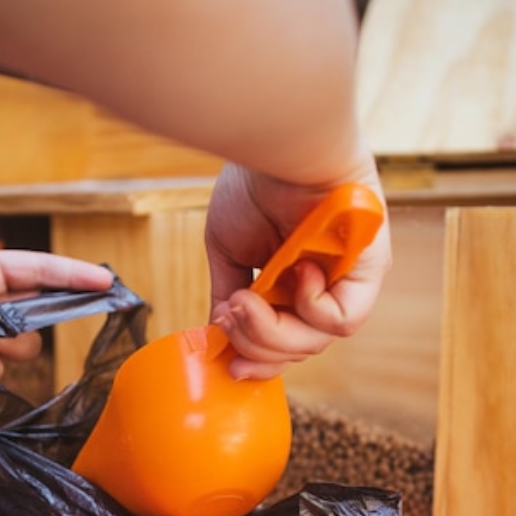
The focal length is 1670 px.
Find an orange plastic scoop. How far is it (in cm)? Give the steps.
Position in the image: (207, 410)
Edges: (131, 509), (368, 190)
Span in the image = sqrt((368 - 131)^2 + (509 - 190)^2) = 397 px
Physical span ≈ 21.7 cm
Depth = focal length * physical span / span in the image = 1670 * 21.7 / 397 = 91.3 cm
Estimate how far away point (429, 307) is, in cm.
111.0
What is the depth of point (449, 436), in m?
1.084
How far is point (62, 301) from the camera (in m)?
1.048
